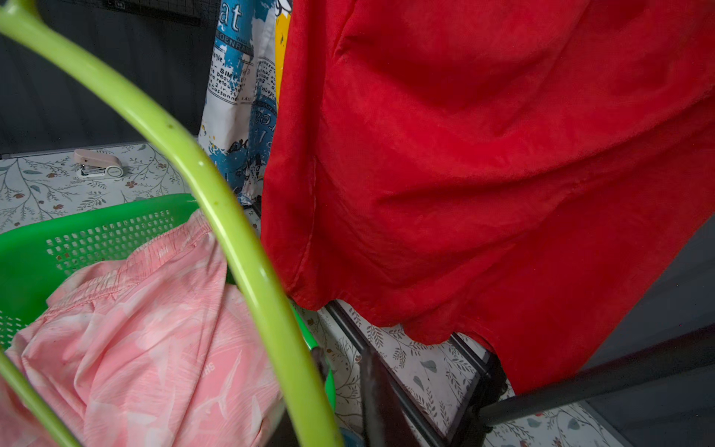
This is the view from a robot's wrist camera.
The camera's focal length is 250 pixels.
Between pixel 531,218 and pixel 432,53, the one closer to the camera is pixel 432,53.
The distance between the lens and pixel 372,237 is 0.285 metres.
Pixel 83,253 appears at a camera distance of 0.328 metres.
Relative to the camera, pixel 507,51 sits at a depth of 0.169 metres.
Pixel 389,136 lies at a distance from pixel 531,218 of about 0.173 metres.
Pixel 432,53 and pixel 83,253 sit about 0.458 metres from each other.
